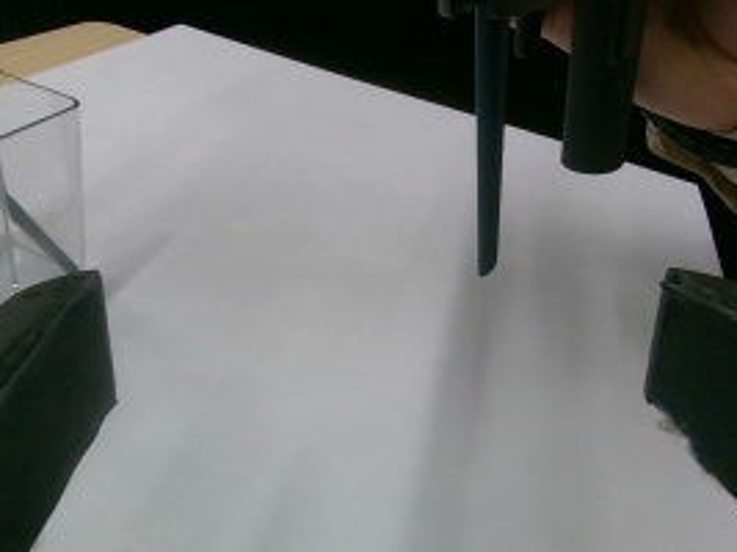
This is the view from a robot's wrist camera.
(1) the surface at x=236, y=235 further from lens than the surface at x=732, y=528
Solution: Yes.
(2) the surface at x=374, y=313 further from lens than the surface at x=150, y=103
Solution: No.
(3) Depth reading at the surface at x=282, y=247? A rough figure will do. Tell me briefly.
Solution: Approximately 32 cm.
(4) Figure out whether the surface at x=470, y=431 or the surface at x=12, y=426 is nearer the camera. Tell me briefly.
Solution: The surface at x=12, y=426, by the look of it.
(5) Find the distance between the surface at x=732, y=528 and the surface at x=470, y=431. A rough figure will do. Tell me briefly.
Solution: Estimated: 10 cm.
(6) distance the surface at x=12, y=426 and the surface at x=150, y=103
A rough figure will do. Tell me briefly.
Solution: 40 cm or so.
